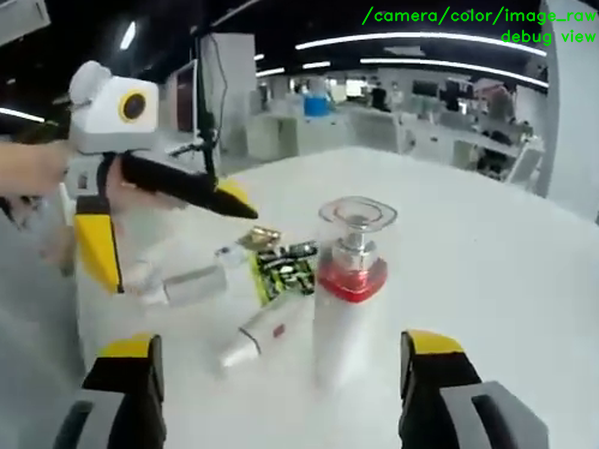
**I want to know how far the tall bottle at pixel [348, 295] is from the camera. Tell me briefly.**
Approximately 141 millimeters.

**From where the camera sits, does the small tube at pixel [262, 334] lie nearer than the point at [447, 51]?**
Yes

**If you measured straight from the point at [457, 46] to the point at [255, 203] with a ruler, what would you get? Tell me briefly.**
Roughly 5196 millimeters in a straight line.

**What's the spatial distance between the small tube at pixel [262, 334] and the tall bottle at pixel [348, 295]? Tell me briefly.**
126 millimeters

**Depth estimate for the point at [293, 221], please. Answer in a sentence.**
I'd say 500 millimeters.

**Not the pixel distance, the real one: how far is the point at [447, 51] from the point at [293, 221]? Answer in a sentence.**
That's roughly 5170 millimeters.

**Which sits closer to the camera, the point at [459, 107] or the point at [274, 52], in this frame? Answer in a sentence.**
The point at [459, 107] is the nearer one.

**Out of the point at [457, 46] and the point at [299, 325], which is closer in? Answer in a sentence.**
The point at [299, 325] is in front.

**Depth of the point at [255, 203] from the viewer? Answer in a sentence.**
The depth is 589 millimeters.

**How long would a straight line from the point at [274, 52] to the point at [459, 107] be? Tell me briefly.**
roughly 3837 millimeters

